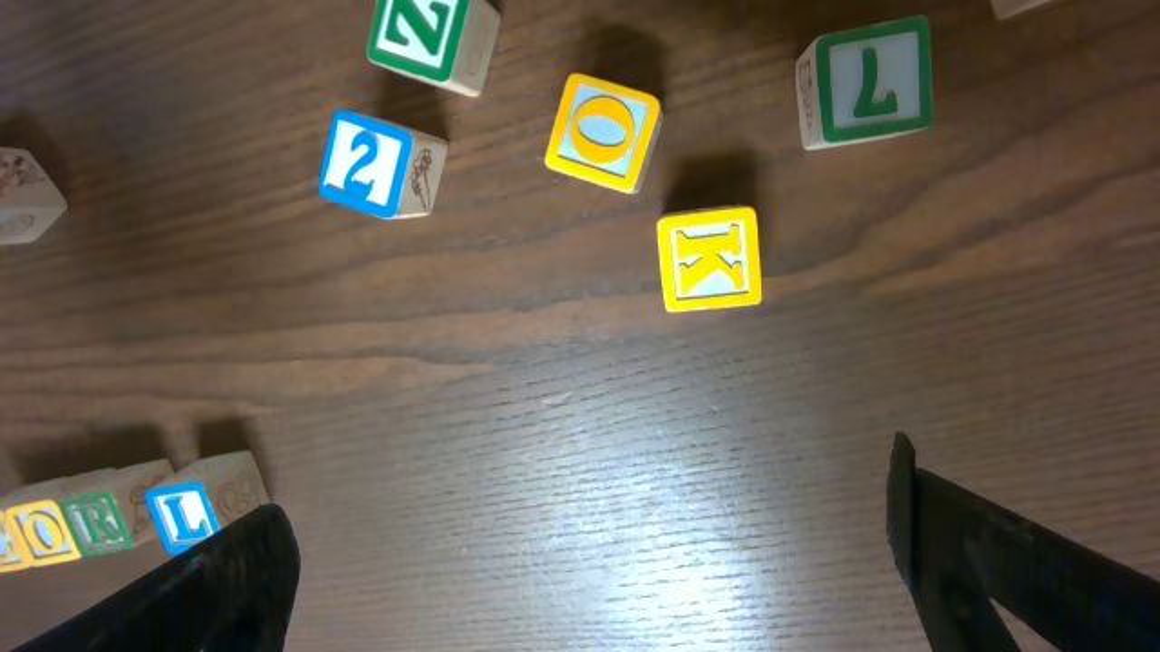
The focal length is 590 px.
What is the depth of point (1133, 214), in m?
0.187
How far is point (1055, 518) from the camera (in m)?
0.211
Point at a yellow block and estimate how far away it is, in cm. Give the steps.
Location: (602, 107)
Edge pixels: (589, 182), (619, 85)
Apparent size = √((619 - 589)² + (182 - 85)²) = 102 px
True size ≈ 3.0 cm
Depth = focal length · true size / apparent size = 590 · 3.0 / 102 = 17.4 cm
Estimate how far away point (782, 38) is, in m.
0.194
